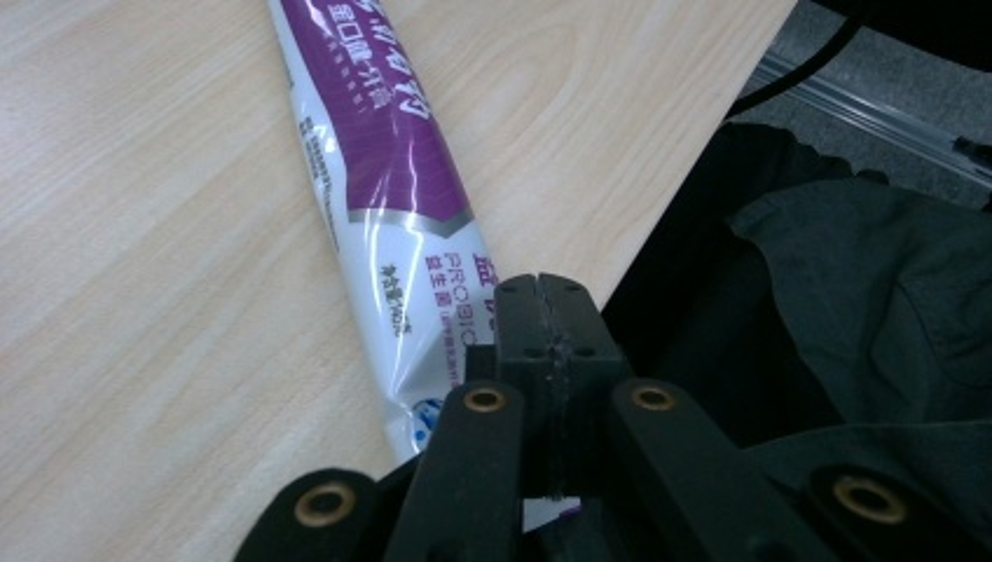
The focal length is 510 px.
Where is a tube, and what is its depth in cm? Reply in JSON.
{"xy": [363, 153], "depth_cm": 12.4}
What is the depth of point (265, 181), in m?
0.143
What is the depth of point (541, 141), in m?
0.156
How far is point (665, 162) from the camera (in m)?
0.155
